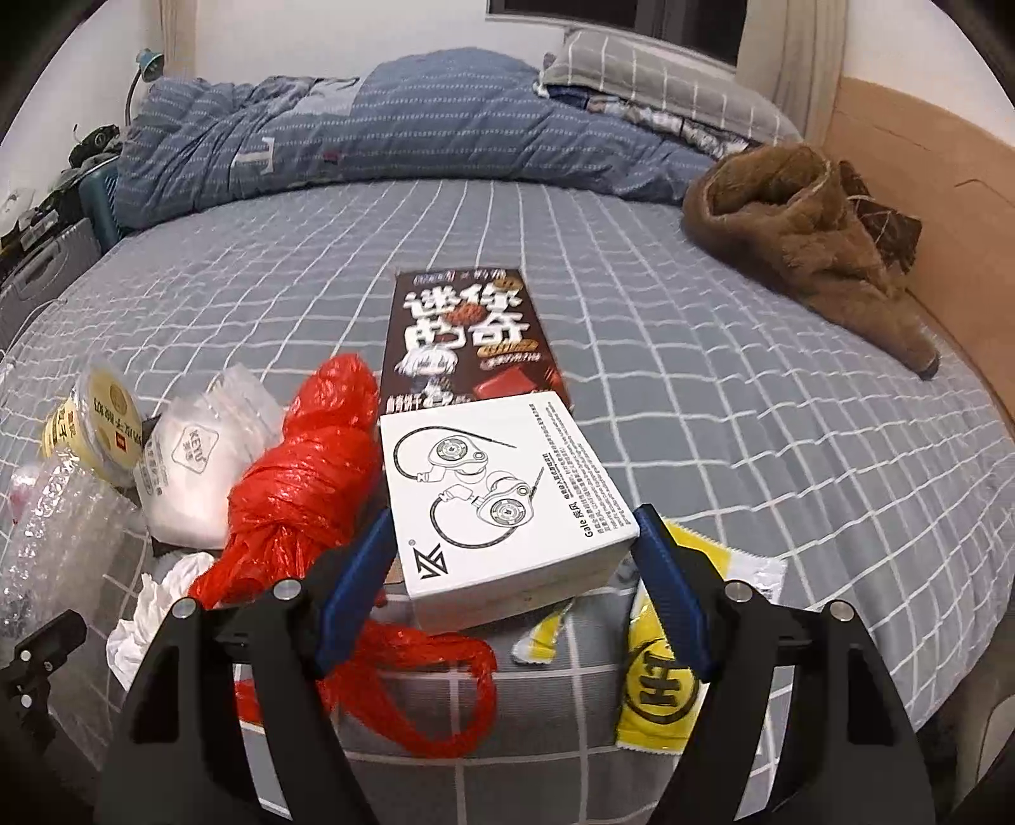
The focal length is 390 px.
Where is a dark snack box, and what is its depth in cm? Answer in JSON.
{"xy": [470, 337], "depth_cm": 20.8}
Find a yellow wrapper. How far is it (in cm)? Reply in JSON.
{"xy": [667, 686], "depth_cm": 12.7}
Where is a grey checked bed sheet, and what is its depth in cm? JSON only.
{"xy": [730, 413], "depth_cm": 25.5}
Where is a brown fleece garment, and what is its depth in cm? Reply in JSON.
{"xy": [806, 229], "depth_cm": 37.6}
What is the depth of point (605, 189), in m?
0.676
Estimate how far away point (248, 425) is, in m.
0.173
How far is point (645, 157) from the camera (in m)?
0.645
